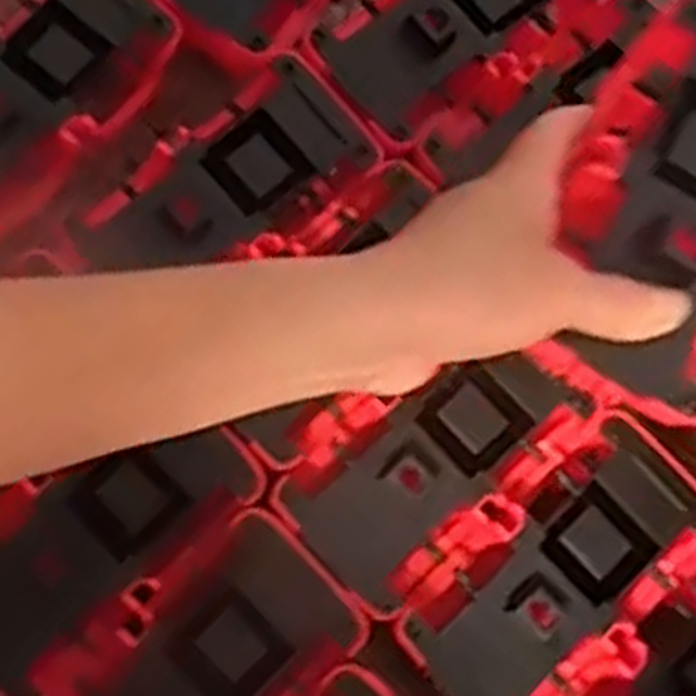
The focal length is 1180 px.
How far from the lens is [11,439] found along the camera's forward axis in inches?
13.41

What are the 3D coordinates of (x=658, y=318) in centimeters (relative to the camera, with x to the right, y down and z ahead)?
(10.8, -1.1, 42.4)

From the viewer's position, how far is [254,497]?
21.78 inches

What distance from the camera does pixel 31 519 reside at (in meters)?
0.536

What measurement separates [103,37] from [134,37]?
0.016 metres

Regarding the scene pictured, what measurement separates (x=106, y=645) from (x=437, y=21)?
33.8 centimetres

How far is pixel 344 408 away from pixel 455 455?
2.31 inches

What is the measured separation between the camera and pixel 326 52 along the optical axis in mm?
594

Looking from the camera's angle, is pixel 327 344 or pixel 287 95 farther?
pixel 287 95

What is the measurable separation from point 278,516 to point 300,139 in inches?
7.32

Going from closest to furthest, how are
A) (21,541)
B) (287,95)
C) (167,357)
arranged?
(167,357), (21,541), (287,95)

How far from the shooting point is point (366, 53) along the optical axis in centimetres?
59.9

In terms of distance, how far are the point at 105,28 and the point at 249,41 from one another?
0.243ft

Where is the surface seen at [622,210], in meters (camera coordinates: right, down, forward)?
(0.100, -0.050, 0.441)

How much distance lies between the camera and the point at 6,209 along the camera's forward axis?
576 mm

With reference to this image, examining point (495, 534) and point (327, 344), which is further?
point (495, 534)

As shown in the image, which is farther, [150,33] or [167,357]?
[150,33]

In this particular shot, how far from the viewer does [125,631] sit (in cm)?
53.8

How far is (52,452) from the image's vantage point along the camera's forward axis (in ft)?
1.145

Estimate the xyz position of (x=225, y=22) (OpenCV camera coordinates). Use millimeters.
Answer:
(-63, -168, 601)

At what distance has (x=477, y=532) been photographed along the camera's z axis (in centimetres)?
58.6

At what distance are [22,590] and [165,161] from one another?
0.709 ft

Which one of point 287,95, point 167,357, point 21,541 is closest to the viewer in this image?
point 167,357
